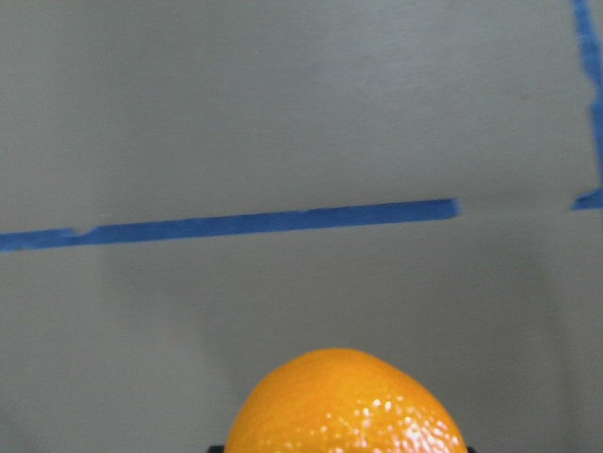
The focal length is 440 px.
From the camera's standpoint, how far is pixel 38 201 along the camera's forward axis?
0.26m

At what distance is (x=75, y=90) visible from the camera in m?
0.26

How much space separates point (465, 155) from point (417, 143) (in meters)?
0.03

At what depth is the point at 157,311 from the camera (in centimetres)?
24.1

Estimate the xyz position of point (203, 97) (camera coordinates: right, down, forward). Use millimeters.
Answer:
(-56, -72, 245)

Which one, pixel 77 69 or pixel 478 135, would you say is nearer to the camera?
pixel 478 135

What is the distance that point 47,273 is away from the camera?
25.2 cm

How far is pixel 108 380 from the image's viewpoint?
243 mm

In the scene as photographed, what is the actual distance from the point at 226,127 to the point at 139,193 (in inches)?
2.43

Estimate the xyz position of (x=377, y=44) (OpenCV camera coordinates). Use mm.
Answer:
(40, -97, 235)

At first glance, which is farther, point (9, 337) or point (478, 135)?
point (9, 337)

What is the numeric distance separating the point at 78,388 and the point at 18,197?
0.382 ft

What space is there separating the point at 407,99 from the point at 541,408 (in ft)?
0.56

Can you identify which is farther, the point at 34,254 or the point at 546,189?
the point at 34,254

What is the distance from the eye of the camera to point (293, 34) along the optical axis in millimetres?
241

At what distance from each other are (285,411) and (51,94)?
22.9 centimetres

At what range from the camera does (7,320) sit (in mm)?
254

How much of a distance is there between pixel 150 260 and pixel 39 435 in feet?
0.39

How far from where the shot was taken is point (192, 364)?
9.32 inches

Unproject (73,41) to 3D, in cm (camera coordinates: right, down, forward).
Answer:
(-13.6, -10.8, 25.8)

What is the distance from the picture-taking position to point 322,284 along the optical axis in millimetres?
231
